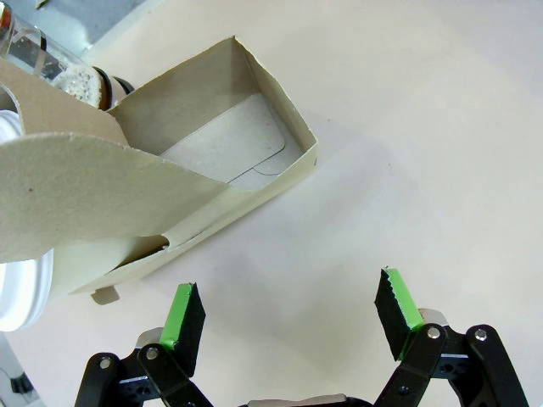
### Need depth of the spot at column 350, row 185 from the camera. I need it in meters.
0.236

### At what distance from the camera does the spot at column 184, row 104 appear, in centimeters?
20.8

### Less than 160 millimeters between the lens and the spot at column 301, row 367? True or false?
False.

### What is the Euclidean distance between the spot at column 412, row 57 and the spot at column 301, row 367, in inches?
11.3

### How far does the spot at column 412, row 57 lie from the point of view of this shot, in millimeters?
233

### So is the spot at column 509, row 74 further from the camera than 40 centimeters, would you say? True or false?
False.

